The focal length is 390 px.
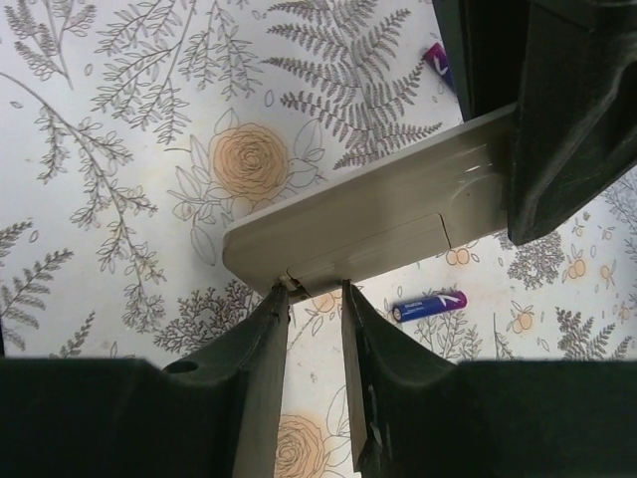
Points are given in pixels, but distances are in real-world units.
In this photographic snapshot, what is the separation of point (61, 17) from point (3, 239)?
0.103 meters

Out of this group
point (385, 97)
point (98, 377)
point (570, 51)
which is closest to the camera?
point (98, 377)

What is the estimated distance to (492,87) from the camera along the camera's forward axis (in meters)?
0.115

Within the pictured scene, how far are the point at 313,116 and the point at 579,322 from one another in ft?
0.720

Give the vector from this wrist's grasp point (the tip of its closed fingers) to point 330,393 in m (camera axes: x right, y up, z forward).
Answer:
(0.008, -0.058, 0.051)

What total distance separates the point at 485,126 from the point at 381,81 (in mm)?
130

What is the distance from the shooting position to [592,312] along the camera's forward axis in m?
0.262

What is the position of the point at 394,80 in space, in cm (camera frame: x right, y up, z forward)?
(4.5, 9.6, 22.9)

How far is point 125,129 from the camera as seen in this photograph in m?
0.181

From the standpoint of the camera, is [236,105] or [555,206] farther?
[236,105]

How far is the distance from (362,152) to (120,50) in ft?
0.426

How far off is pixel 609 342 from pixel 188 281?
277 mm

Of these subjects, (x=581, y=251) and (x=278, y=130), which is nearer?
(x=278, y=130)

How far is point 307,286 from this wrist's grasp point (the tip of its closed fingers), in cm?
0.4

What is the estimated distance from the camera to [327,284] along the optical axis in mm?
149

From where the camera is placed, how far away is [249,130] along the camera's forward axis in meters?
0.199

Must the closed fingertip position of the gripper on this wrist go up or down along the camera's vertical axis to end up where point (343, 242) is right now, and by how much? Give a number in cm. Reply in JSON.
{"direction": "up", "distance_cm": 1.9}

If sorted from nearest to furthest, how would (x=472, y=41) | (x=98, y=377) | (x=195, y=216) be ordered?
(x=98, y=377) → (x=472, y=41) → (x=195, y=216)

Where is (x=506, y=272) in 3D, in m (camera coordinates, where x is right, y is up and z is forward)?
(0.116, -0.018, 0.242)

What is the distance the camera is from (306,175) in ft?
0.677

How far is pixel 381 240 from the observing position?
135 millimetres

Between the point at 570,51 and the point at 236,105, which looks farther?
the point at 236,105

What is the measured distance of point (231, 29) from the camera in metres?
0.201

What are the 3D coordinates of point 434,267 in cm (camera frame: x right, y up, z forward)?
(6.7, -1.4, 22.6)

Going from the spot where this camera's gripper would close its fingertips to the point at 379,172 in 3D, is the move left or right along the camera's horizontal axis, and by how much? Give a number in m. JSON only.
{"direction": "right", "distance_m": 0.020}

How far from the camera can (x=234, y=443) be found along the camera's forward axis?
0.198 feet
